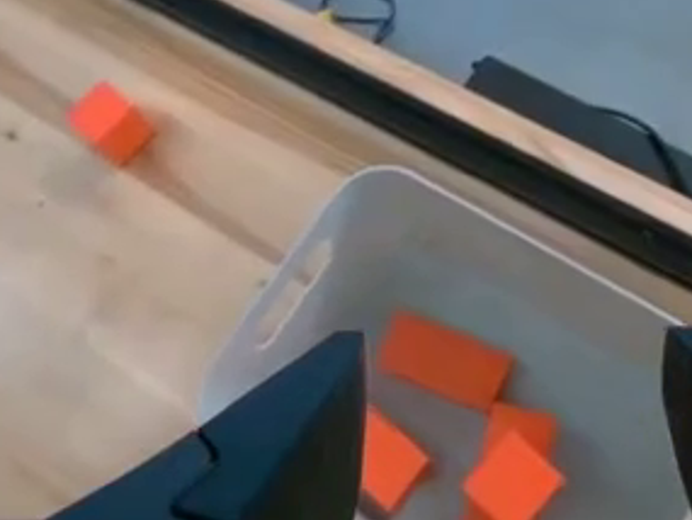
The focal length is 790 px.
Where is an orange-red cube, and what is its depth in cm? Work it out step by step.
Pixel: (108, 122)
Opposite edges: (78, 97), (142, 150)
Span in pixels = sqrt((142 - 78)^2 + (150 - 97)^2) = 83 px
Physical span: about 4.5 cm
Distance = focal length * physical span / span in pixels = 790 * 4.5 / 83 = 42.8 cm
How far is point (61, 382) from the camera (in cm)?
41.3
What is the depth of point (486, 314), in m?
0.396
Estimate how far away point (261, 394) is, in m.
0.084
